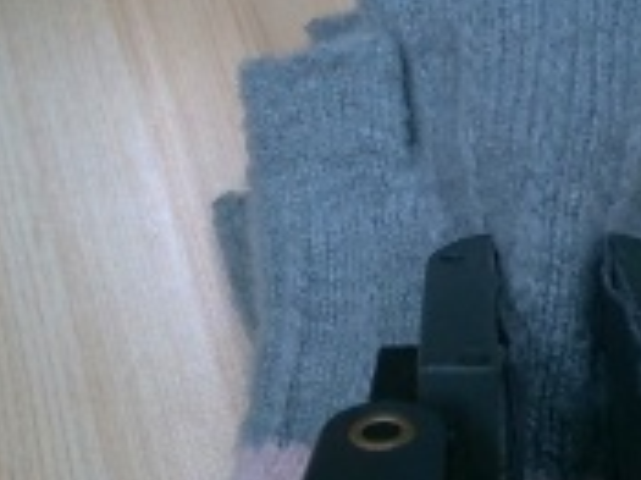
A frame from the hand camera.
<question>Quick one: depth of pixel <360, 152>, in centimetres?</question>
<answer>~9.9 centimetres</answer>
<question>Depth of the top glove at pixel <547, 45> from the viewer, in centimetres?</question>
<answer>~8.9 centimetres</answer>
